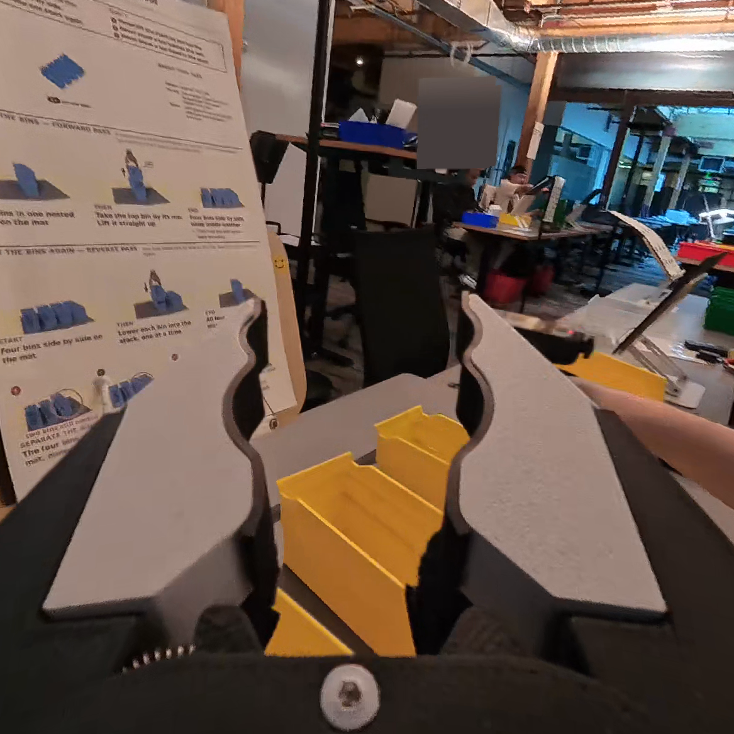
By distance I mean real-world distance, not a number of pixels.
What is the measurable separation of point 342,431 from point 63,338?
49.5cm

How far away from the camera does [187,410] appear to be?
0.09 metres

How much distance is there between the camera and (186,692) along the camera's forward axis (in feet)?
0.17

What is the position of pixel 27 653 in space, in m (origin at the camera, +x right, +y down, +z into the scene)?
(-0.039, 0.032, 0.059)

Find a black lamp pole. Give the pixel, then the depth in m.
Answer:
(316, 94), 1.989 m

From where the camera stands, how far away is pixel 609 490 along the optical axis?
77 millimetres

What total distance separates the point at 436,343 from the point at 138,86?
1.13 m

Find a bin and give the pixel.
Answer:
(617, 375)

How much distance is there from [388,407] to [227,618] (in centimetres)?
88.1

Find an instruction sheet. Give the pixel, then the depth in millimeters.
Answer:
(75, 198), 406 millimeters

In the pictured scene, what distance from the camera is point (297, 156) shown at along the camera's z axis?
16.039 feet

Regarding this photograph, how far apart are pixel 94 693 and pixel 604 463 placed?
74mm

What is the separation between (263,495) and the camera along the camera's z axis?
7.7cm

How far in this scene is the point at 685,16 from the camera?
4.84m

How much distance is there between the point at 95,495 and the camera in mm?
77

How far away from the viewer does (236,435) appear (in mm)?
88

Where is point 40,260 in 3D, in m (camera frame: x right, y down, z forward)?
(-0.253, -0.084, 0.387)
